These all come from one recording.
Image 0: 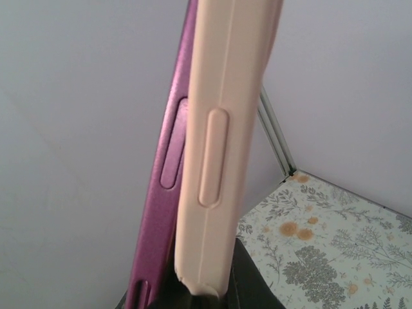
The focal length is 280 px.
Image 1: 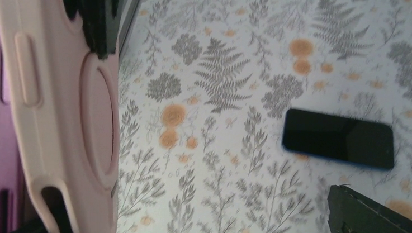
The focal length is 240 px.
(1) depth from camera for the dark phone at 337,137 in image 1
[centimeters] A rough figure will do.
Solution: 34cm
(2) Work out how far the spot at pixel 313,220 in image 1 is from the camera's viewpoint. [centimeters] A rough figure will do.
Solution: 30cm
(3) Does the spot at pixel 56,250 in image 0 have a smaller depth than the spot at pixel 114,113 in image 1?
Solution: no
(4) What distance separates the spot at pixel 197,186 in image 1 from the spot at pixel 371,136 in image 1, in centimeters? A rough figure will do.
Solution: 25cm
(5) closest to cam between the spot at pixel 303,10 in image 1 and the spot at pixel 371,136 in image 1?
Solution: the spot at pixel 371,136 in image 1
